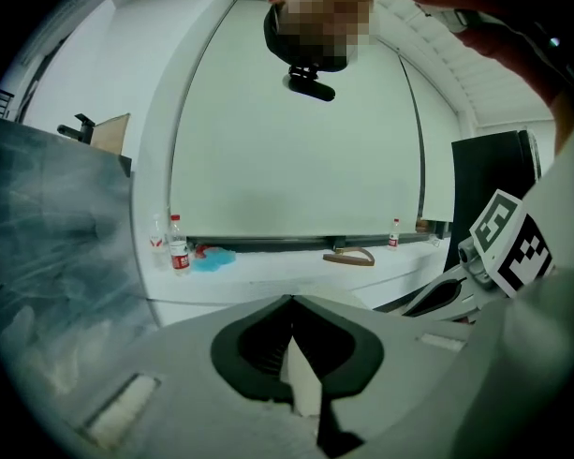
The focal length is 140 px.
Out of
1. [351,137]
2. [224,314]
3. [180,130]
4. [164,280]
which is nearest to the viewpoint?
[224,314]

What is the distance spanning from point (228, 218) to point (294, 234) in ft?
1.086

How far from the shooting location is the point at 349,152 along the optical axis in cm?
69.3

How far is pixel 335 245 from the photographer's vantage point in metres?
0.808

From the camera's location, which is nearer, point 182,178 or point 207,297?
point 207,297

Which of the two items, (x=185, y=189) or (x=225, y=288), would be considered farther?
(x=185, y=189)

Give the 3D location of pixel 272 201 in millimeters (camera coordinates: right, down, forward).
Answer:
(-70, -130, 654)

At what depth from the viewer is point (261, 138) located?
580 millimetres

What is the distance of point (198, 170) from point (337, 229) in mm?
766

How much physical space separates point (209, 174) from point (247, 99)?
1.348ft

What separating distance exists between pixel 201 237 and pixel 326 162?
0.741 metres

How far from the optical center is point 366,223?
814mm

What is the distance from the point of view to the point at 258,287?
1.610 ft

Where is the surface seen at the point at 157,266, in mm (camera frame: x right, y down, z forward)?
(-500, 144, 427)

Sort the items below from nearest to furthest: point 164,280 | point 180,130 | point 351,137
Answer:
point 164,280, point 180,130, point 351,137

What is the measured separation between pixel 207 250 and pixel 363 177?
93.8cm

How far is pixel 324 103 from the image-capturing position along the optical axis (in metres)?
0.605

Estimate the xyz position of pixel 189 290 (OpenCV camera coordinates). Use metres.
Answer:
(-0.359, 0.227, 0.439)

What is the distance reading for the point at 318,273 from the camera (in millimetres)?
559

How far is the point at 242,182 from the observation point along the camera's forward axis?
605mm

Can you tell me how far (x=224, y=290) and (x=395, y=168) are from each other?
4.025ft

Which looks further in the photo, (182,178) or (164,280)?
(182,178)

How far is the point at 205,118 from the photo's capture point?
19.60 inches
